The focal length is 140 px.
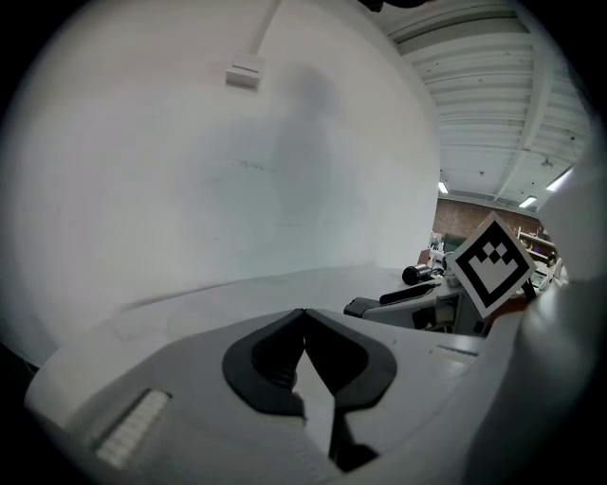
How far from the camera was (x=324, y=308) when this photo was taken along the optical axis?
315 mm

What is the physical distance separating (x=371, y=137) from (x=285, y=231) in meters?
0.54

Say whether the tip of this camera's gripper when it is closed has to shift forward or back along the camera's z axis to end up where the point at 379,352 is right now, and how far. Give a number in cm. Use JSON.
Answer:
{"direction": "back", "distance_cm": 6.1}

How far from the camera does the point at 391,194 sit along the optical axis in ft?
2.16

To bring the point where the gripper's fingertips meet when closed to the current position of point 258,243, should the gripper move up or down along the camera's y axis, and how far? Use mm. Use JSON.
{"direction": "up", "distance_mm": 44}

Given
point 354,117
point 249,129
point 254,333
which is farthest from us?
point 354,117

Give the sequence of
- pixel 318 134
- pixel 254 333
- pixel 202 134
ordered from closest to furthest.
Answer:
pixel 254 333
pixel 202 134
pixel 318 134

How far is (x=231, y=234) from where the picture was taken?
1.125ft

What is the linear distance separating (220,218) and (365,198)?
541mm

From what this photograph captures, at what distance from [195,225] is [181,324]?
0.22 meters

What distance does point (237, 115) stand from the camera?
0.27m

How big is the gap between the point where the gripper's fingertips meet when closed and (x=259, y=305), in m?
0.23

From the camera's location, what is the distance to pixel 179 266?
0.954 ft

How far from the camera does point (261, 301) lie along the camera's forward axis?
31.1cm

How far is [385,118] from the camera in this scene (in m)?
0.52

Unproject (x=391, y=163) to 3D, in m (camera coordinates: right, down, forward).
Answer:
(0.451, -0.393, 0.603)

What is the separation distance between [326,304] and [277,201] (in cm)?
30.0

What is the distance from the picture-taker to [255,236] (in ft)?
1.24

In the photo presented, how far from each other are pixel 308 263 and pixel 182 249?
37.9 cm

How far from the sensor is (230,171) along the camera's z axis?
304 millimetres

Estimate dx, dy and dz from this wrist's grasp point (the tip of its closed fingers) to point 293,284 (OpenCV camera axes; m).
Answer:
(-0.033, 0.075, 0.292)

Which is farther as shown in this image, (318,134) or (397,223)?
(397,223)

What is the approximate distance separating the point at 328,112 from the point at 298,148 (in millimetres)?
191

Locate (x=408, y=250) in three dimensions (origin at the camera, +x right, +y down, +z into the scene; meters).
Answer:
(0.827, 0.078, 0.962)

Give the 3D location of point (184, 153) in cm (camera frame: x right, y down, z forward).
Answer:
(-26.6, -19.7, 23.8)

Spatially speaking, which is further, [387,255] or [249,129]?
[387,255]

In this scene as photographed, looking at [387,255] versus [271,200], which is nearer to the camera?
[271,200]
